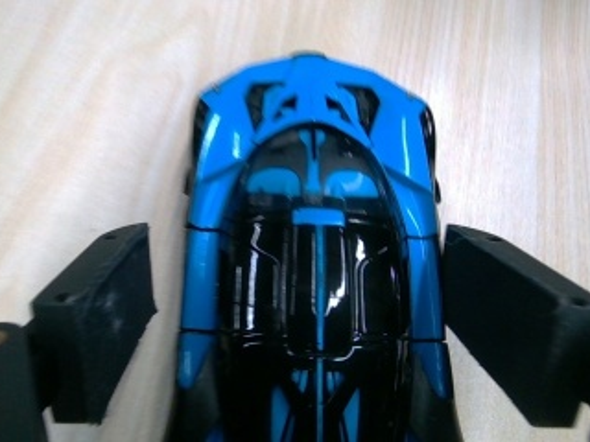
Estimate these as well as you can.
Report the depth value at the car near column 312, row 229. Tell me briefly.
7.7 cm, roughly.
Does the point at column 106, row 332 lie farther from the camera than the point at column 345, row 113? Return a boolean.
false
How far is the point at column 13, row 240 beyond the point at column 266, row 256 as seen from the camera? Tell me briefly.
Close to 3.8 cm.
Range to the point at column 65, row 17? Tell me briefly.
14.6 cm, roughly.
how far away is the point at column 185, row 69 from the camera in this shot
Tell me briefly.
Looks like 14.2 cm.
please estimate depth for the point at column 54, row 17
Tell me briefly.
Approximately 14.5 cm.
